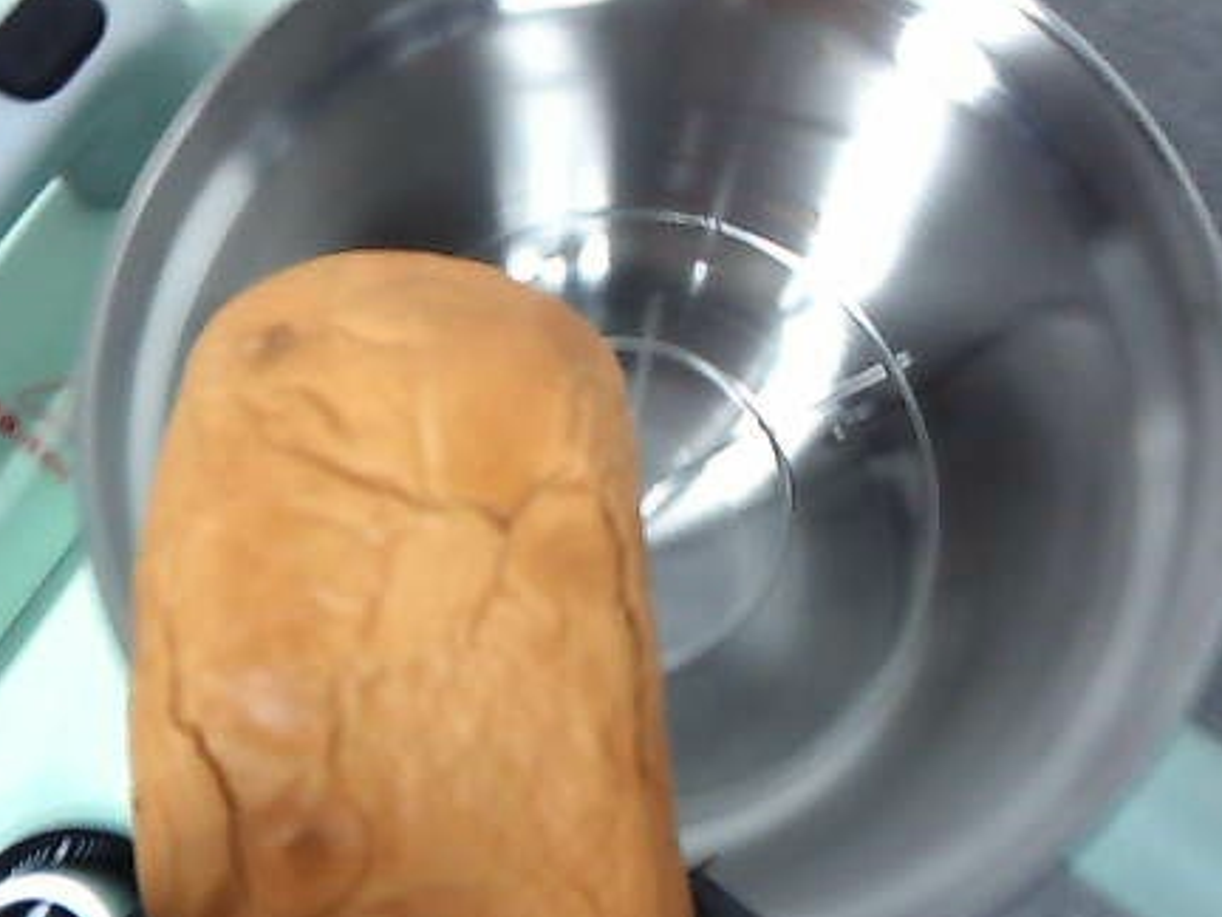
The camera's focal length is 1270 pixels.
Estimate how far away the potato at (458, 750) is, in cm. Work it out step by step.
Real span ≈ 4.4 cm
Edges: (134, 783), (666, 730)
Span in pixels = sqrt((666 - 134)^2 + (783 - 730)^2) = 535 px
Distance = focal length * real span / span in pixels = 1270 * 4.4 / 535 = 10.4 cm
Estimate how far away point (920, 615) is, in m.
0.204
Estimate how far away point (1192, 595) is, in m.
0.162
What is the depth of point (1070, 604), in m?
0.181
